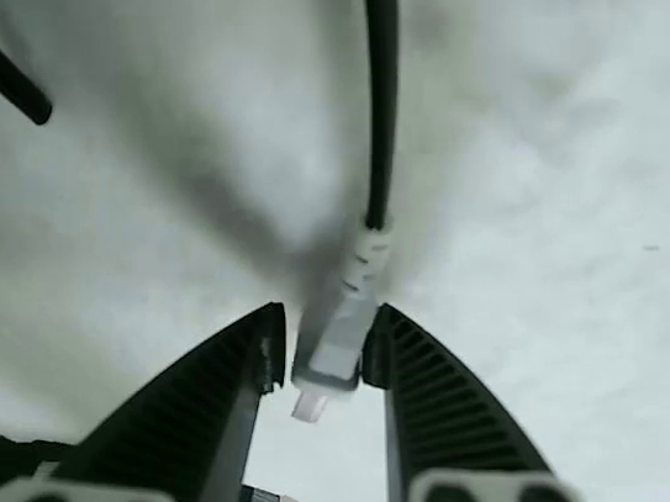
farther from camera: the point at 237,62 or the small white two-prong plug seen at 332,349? the small white two-prong plug seen at 332,349
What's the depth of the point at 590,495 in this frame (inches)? around 7 inches
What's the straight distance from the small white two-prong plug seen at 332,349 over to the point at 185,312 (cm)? around 4 centimetres
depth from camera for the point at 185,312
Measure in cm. around 14 centimetres
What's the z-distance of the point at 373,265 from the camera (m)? around 0.11 metres
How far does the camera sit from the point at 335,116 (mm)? around 93 millimetres
